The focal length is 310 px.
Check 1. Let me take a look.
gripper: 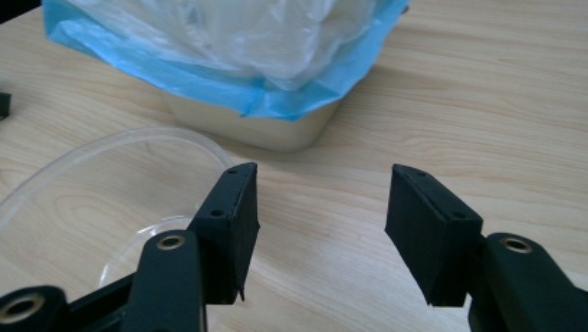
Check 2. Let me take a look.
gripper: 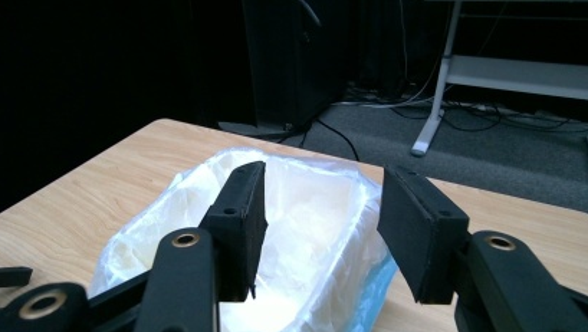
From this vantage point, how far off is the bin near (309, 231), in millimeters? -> The camera is 302 mm from the bin near (309, 231).
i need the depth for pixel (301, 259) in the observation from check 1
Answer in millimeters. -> Its depth is about 184 mm.
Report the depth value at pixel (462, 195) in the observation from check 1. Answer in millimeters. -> Roughly 202 mm.
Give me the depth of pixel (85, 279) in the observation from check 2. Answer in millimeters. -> It's 384 mm away.
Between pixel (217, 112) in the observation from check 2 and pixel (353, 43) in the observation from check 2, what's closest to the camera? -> The nearer one is pixel (217, 112) in the observation from check 2.
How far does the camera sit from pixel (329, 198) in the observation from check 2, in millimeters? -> It's 280 mm away.
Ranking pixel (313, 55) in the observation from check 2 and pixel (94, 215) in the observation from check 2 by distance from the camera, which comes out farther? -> Farther: pixel (313, 55) in the observation from check 2
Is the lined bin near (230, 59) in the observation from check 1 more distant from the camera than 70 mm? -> yes
